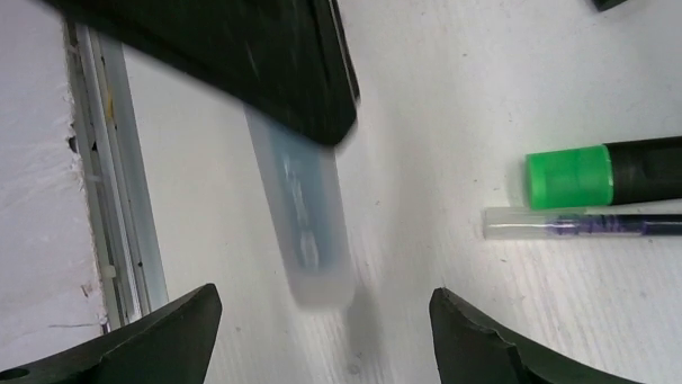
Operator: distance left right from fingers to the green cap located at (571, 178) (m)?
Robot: right 0.105
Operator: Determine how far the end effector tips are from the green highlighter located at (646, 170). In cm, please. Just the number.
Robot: 14.6
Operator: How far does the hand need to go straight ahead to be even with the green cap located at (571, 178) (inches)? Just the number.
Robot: 2.5
